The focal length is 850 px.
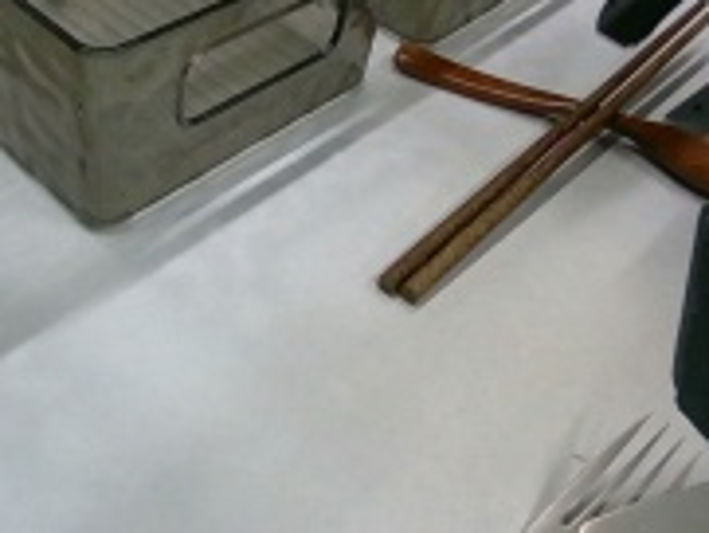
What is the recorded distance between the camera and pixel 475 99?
382 mm

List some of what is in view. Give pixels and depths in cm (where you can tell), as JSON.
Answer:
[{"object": "chopsticks", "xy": [550, 150], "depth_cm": 35.6}, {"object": "glossy wooden spoon", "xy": [687, 143]}, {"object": "white table", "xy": [252, 362], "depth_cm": 26.7}]

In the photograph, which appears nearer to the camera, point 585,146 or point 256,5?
point 256,5

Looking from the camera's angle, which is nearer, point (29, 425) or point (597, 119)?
point (29, 425)

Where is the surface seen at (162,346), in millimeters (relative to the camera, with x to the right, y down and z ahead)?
(-60, 25, 264)

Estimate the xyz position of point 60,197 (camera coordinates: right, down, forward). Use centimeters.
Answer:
(-10.4, -2.4, 29.0)

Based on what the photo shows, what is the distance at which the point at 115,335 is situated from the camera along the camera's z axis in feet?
0.864

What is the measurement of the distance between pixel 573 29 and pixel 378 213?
0.607 ft

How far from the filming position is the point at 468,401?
0.901ft

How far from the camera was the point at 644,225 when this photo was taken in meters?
0.347

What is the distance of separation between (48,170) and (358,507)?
152 millimetres

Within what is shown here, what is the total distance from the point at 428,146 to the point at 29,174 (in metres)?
0.160

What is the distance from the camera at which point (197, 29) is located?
256mm

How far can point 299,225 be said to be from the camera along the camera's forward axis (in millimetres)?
310

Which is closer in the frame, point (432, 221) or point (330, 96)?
point (432, 221)

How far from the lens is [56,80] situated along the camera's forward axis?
25.0cm

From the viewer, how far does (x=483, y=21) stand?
1.405 feet

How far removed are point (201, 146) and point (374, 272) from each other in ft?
0.249
